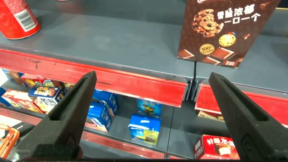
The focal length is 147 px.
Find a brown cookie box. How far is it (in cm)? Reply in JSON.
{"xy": [223, 31], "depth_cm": 18.0}
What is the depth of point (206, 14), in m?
0.17
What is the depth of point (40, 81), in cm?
66.7
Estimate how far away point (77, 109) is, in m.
0.09
